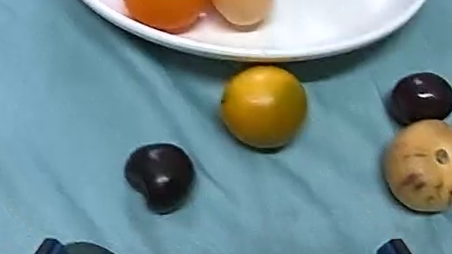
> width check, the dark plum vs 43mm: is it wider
no
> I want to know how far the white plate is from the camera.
roughly 267mm
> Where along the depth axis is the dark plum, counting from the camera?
roughly 198mm
